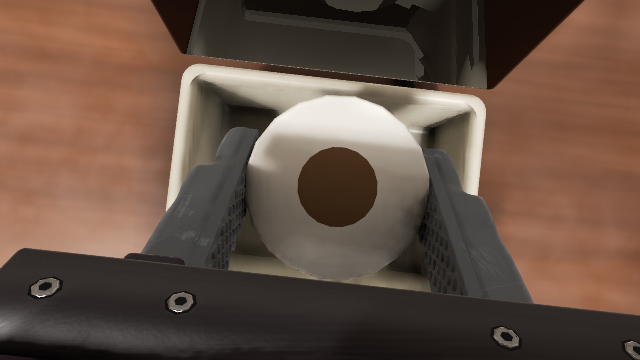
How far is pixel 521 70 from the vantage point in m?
0.285

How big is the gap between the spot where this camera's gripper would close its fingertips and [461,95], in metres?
0.081

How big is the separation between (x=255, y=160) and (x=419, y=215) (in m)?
0.052

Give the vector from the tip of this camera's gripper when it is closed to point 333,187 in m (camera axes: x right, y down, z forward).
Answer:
(-0.002, 0.008, -0.027)

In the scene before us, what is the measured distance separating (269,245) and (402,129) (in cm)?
5.3

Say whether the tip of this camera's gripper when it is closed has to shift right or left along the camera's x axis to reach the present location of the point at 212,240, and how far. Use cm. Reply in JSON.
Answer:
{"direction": "left", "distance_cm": 3.0}

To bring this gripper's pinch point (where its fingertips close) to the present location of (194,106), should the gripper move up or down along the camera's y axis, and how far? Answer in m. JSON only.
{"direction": "up", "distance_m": 0.028}

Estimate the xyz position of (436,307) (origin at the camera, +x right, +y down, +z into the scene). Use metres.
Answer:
(0.019, 0.021, 0.075)

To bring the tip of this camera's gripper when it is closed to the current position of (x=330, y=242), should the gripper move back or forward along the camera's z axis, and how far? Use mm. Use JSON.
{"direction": "back", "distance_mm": 27}

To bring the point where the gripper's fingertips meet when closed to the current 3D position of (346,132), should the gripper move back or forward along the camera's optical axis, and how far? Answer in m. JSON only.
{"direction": "back", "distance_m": 0.027}

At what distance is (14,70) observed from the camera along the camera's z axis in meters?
0.281

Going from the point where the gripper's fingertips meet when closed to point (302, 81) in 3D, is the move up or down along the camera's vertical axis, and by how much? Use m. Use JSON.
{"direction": "up", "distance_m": 0.039}

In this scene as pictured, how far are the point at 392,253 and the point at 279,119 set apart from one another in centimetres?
5.2

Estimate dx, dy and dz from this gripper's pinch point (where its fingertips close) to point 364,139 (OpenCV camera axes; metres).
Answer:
(0.008, -0.006, -0.027)

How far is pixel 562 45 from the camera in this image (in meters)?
0.285

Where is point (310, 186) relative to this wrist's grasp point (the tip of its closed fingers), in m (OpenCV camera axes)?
(-0.009, 0.008, -0.027)

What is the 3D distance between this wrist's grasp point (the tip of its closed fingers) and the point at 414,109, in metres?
0.081

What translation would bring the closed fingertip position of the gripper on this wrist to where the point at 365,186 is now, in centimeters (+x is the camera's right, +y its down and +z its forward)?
(0.8, 0.8, -2.7)

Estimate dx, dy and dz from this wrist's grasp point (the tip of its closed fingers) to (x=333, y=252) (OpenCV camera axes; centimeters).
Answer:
(-0.2, 2.8, -2.8)

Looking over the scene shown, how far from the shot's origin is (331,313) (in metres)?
0.071
